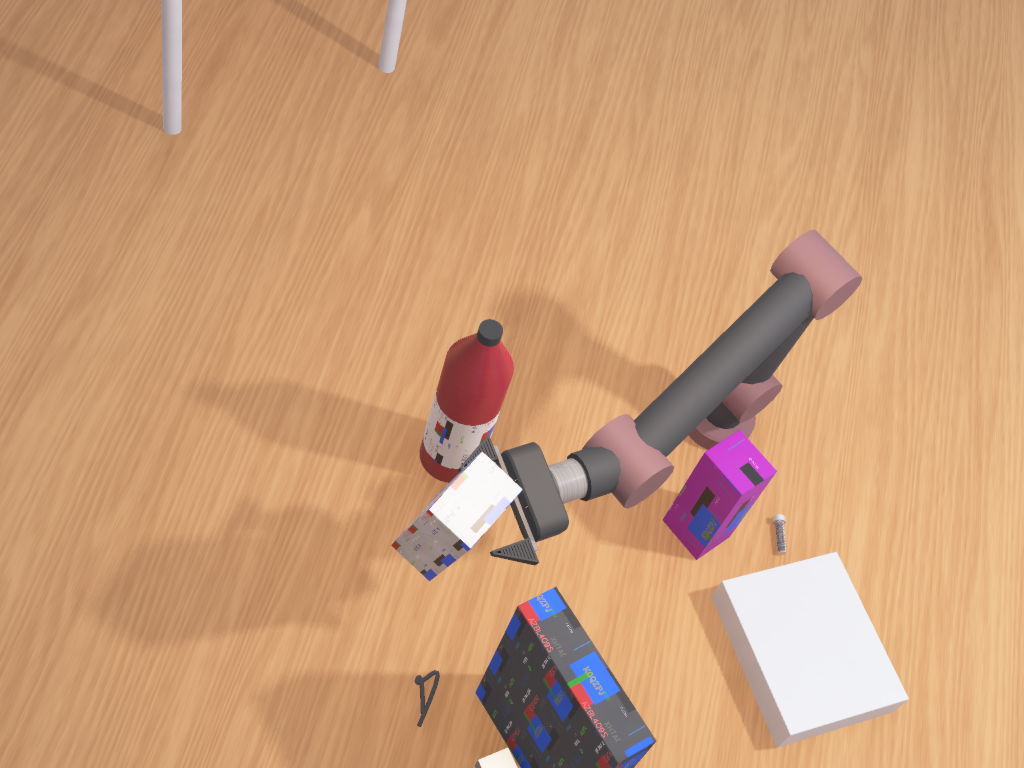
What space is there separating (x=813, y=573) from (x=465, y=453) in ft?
1.652

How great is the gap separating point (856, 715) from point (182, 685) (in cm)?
85.6

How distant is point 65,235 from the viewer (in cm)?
204.1

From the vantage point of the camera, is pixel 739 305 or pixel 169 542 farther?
pixel 739 305

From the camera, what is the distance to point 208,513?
1.849m

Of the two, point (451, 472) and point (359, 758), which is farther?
point (451, 472)

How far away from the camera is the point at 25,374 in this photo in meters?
1.906

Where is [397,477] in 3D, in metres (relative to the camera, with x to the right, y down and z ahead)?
(-0.157, 0.128, 1.933)

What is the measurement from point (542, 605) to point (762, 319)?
47.3 cm

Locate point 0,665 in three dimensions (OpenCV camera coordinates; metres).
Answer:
(-0.613, 0.338, 1.689)

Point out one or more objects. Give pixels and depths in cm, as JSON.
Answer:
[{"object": "box", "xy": [808, 648], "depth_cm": 185.8}]

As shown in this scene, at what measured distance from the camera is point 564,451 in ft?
6.590

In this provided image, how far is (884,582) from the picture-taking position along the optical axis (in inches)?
78.56

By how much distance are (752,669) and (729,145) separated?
96.2 centimetres

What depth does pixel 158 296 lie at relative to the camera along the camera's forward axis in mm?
2015

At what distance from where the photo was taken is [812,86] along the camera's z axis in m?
2.529

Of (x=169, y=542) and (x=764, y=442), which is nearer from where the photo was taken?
(x=169, y=542)

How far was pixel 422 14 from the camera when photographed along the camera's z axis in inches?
95.78
